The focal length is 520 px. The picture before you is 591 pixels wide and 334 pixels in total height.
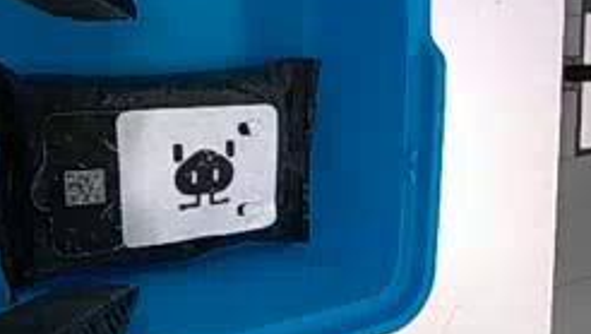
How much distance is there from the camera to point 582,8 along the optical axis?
4.853ft

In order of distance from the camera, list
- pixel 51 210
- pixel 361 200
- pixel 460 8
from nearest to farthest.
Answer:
pixel 51 210
pixel 361 200
pixel 460 8

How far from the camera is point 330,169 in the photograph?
0.252 metres

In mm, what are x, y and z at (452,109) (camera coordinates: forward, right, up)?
(320, 98, 36)

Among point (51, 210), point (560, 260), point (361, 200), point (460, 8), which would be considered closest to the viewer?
point (51, 210)

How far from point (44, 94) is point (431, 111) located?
0.155m

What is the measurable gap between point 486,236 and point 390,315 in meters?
0.157

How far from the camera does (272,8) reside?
258mm

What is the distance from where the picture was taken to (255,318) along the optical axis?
0.670ft

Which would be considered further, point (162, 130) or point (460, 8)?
point (460, 8)

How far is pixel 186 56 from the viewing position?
9.80 inches

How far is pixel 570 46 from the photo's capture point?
4.852 ft

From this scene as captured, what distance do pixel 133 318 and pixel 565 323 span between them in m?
1.757

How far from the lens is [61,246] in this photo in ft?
0.697

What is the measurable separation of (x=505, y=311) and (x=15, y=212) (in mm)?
316

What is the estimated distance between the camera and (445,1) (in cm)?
30.7

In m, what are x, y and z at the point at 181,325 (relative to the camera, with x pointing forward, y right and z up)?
(0.196, -0.042, -0.058)

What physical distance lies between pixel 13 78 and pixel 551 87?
0.326 meters

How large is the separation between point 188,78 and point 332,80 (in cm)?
6.7

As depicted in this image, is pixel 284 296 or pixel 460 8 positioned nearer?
pixel 284 296

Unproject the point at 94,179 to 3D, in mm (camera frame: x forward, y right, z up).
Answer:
(214, -80, -5)

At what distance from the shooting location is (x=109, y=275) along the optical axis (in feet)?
0.737

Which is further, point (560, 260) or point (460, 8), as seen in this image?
point (560, 260)
